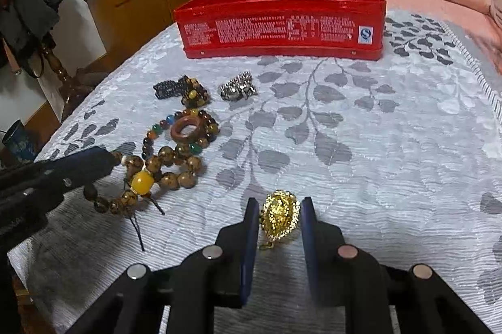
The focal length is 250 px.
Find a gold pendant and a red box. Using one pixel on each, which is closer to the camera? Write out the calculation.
Gold pendant: at (282, 208), depth ≈ 12.0 cm
Red box: at (286, 13), depth ≈ 22.9 cm
Comparison: 12.0 < 22.9
Answer: gold pendant
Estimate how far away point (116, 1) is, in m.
1.056
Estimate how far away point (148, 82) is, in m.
0.267
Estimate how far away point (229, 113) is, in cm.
20.7
